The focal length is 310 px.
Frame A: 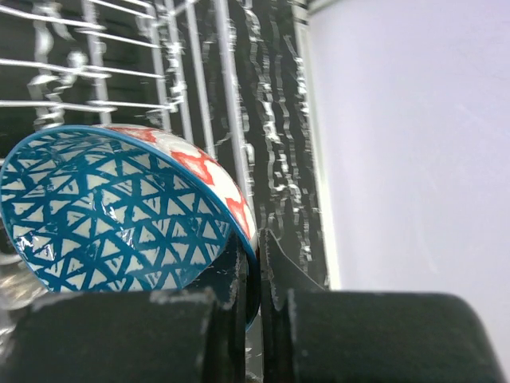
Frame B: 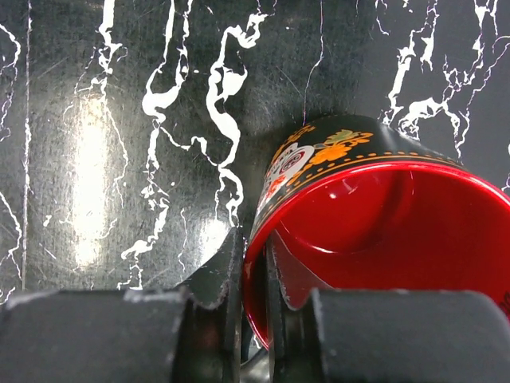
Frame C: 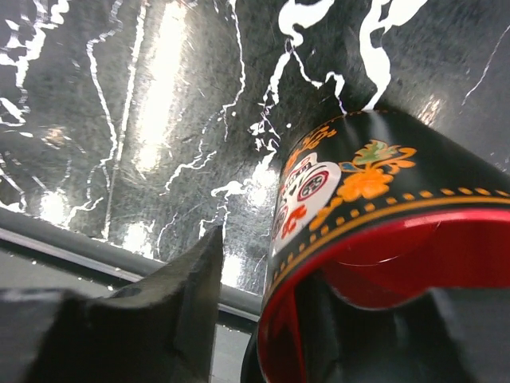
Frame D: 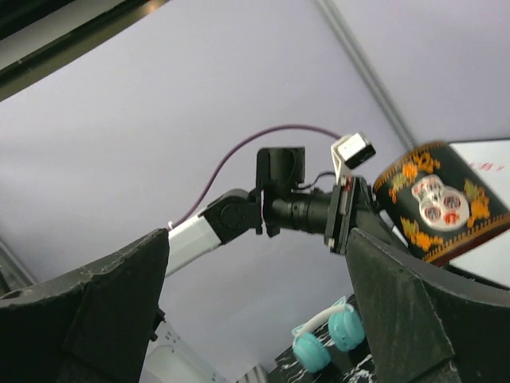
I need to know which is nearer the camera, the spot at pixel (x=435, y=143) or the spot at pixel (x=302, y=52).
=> That's the spot at pixel (x=435, y=143).
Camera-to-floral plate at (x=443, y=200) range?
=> Its depth is about 315 millimetres.
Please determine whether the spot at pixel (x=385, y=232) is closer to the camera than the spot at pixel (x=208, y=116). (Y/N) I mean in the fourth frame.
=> Y.
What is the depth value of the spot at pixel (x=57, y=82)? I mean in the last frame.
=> The depth is 761 millimetres.
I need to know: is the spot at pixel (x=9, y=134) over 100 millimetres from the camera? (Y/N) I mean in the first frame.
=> Y.
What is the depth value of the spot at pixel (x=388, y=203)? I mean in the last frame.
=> Around 358 millimetres.
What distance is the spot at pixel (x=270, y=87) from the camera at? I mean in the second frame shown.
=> Roughly 205 millimetres.
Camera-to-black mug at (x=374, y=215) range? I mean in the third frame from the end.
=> The depth is 188 millimetres.
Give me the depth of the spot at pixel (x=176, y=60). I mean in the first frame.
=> Around 362 millimetres.
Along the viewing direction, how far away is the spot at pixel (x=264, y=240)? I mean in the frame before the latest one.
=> The spot at pixel (x=264, y=240) sits about 212 millimetres away.
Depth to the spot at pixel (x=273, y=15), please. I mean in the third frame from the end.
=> Around 194 millimetres.
